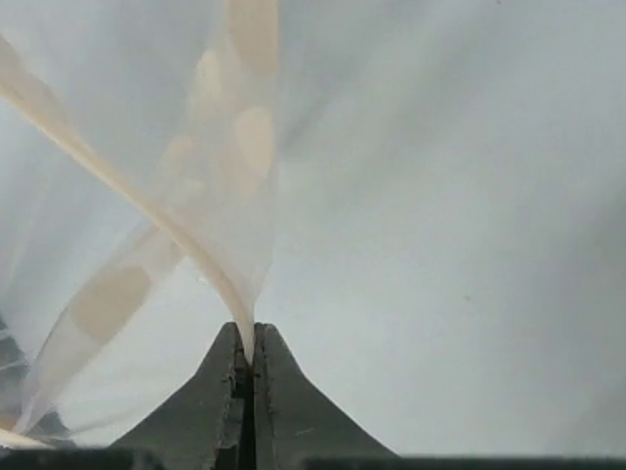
whats closer to the camera the surface at (123, 407) or the surface at (477, 366)
Reply in plain English.
Answer:
The surface at (477, 366) is nearer.
whats closer to the camera the surface at (450, 29) or the surface at (7, 374)
Reply in plain English.
Answer:
The surface at (450, 29) is nearer.
Give me the direct distance from the surface at (123, 407) to the surface at (450, 29). A rough figure will do. Reply in plain English.
Answer:
My estimate is 27cm.
What's the range from the camera to the surface at (533, 97)? A rough figure will do. Reply in plain English.
Answer:
Around 28cm.
Calculate the distance from the surface at (7, 374) to the surface at (437, 341). A rough figure will do. Reply in plain English.
Answer:
About 30cm apart.
